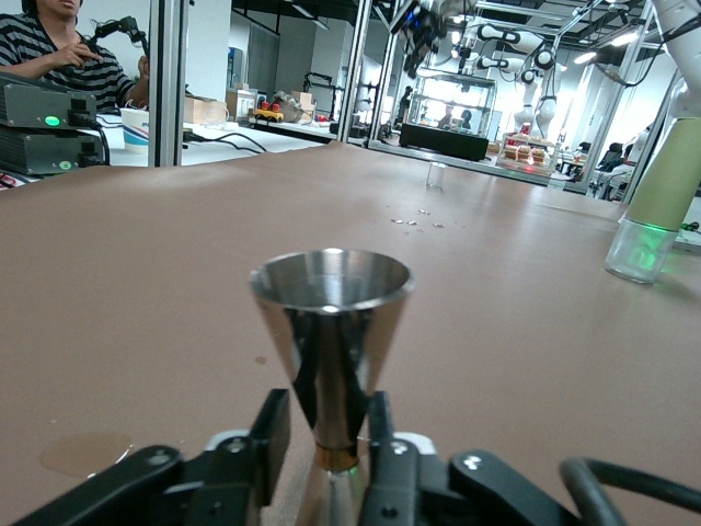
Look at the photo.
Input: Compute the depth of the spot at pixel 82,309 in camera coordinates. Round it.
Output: 12 inches.
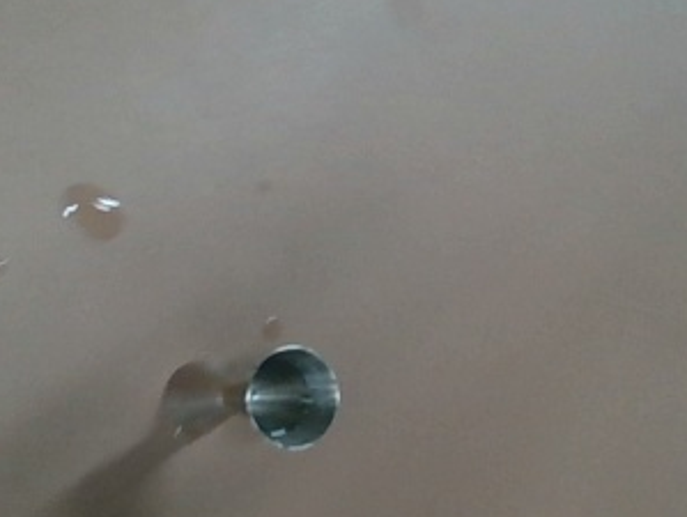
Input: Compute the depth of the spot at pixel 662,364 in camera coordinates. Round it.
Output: 28 inches.
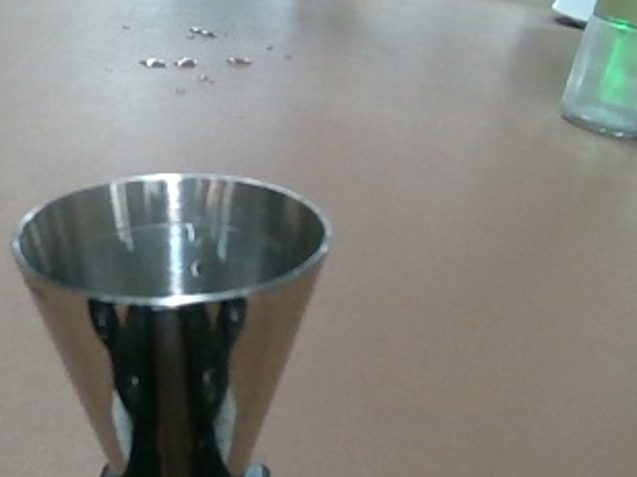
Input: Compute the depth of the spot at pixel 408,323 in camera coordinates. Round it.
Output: 14 inches.
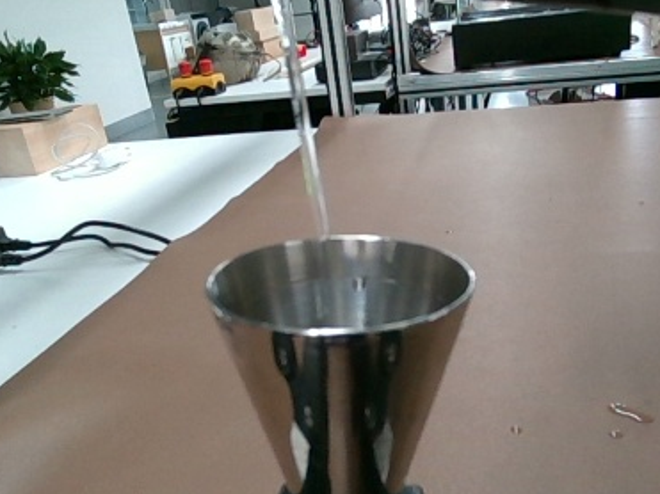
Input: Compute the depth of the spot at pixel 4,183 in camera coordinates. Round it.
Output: 52 inches.
